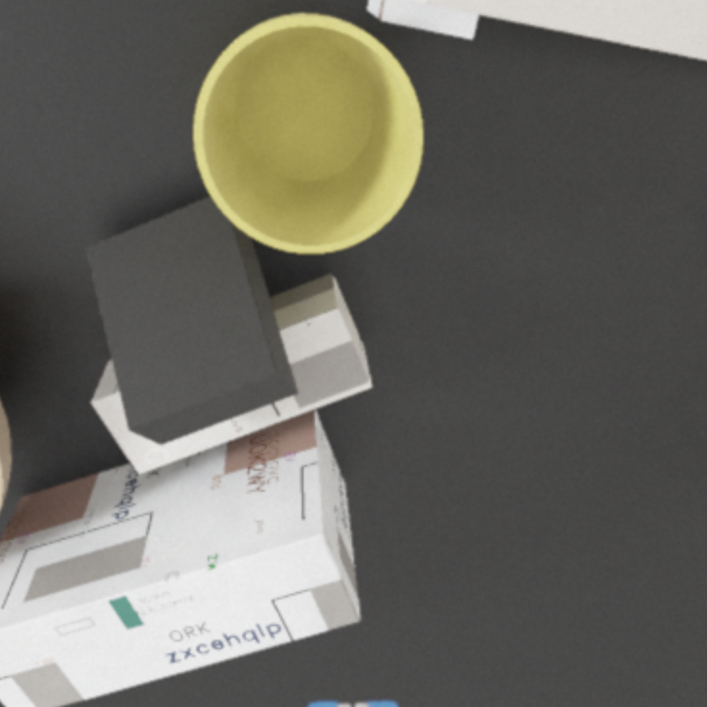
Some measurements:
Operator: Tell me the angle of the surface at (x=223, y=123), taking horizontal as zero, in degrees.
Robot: 78
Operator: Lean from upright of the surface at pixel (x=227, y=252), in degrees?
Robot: 41
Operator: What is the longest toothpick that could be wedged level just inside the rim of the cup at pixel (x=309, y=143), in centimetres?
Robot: 6.9
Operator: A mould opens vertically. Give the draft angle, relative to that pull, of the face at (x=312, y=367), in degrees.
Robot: 90
